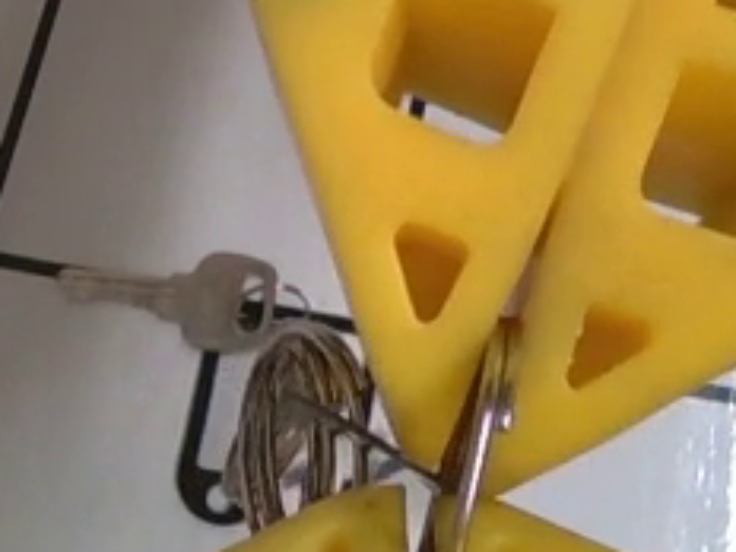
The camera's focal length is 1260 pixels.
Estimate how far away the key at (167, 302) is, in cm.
30.1
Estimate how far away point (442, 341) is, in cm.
8.3
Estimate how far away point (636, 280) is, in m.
0.082
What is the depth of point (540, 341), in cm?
8.3
